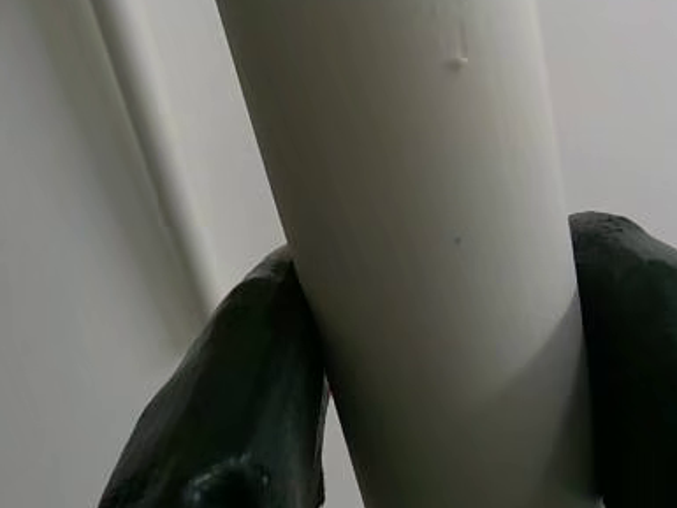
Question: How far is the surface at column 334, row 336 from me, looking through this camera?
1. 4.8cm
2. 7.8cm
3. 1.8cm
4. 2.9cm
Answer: 2.

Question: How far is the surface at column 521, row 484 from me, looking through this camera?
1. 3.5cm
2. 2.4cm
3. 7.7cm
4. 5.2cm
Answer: 3.

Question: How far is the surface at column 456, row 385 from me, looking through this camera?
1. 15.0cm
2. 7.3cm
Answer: 2.

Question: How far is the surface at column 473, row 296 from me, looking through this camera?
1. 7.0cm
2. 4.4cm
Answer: 1.

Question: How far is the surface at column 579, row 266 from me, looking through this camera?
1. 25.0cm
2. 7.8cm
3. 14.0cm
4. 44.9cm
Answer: 2.

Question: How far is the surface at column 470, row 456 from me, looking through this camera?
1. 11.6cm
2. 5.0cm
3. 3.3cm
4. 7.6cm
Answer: 4.

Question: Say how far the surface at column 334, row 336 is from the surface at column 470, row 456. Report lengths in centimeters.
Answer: 1.9cm

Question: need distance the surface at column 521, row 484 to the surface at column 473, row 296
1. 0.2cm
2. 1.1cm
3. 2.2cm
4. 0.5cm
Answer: 3.

